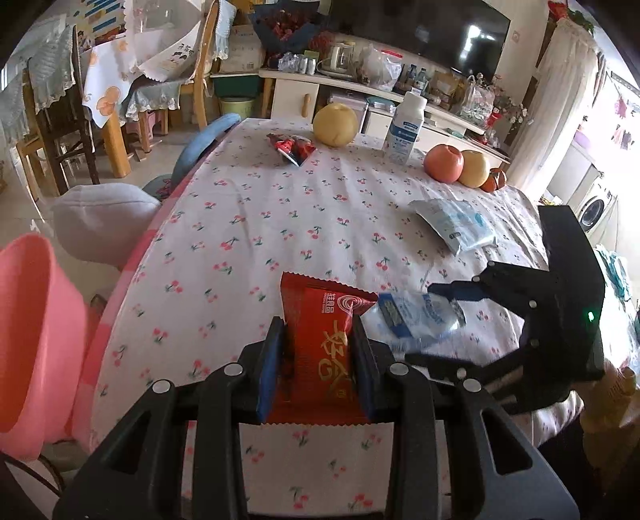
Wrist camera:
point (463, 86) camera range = 1.091 m
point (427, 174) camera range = 0.407 m
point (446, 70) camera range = 1.118 m
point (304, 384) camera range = 0.086 m
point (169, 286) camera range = 0.182 m
